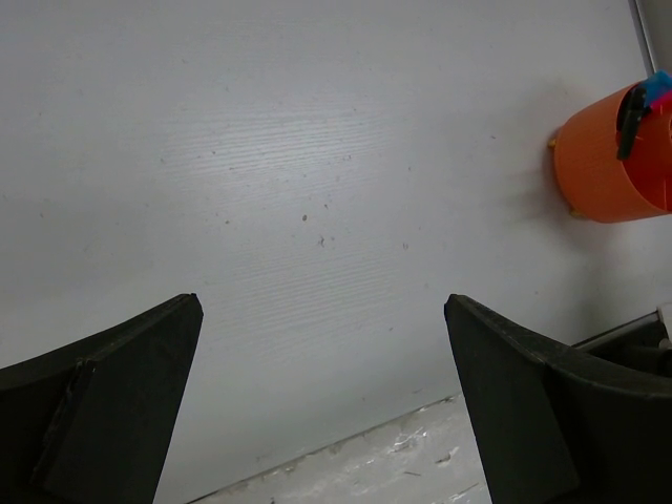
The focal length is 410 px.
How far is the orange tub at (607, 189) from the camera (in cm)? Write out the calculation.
True size ≈ 13.8 cm
Edge pixels: (612, 95), (612, 222)
Size in the image = 222 − 95 = 127 px
Distance = focal length × true size / size in the image = 410 × 13.8 / 127 = 44.6 cm
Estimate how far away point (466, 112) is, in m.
0.466
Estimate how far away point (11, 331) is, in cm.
29.3
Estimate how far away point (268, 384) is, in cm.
35.5
